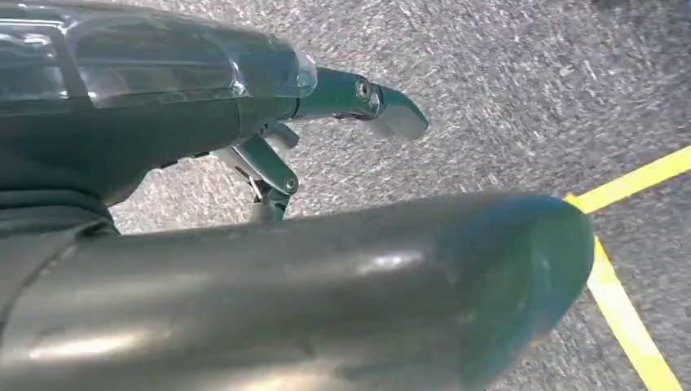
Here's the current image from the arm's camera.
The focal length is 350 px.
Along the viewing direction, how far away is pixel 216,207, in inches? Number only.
28.5

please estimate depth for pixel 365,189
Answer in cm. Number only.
60.3

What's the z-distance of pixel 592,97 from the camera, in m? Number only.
0.460

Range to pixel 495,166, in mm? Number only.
520

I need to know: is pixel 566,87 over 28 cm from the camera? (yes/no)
yes

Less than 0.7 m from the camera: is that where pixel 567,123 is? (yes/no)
yes

